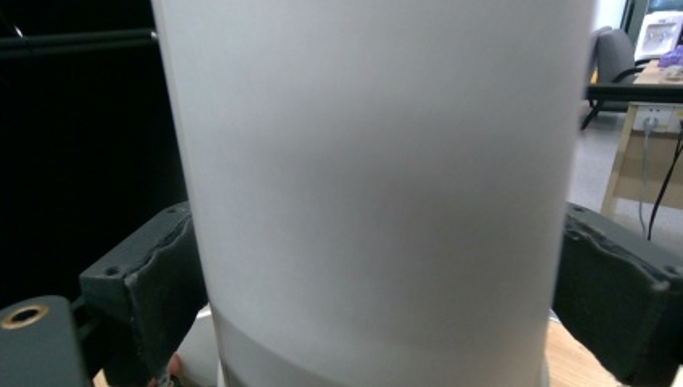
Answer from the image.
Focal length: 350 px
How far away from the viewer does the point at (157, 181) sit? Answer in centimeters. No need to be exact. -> 101 centimeters
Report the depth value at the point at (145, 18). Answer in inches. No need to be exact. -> 36 inches
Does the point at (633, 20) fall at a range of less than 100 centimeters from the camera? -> no
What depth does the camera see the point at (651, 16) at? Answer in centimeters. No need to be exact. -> 340 centimeters
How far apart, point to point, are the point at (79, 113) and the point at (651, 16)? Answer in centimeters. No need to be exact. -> 473 centimeters
